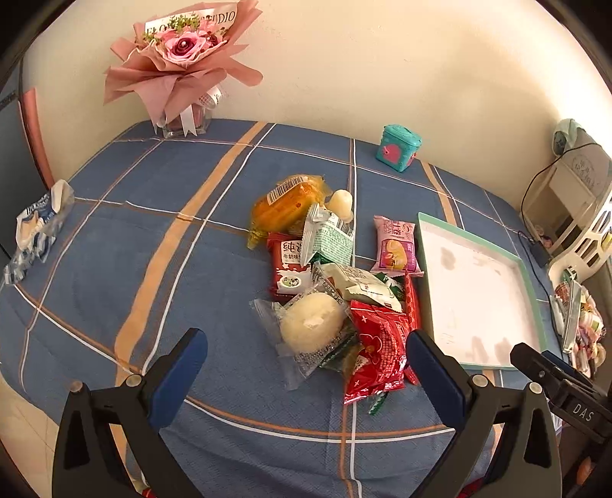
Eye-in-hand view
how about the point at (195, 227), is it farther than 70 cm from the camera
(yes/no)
No
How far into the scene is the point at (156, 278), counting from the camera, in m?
0.232 m or so.
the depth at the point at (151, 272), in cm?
Maybe 23.5 cm.
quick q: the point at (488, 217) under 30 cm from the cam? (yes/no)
No
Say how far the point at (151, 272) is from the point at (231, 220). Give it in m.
I get 0.125 m.
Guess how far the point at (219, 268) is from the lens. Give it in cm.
The point at (219, 268) sits about 25.5 cm away.
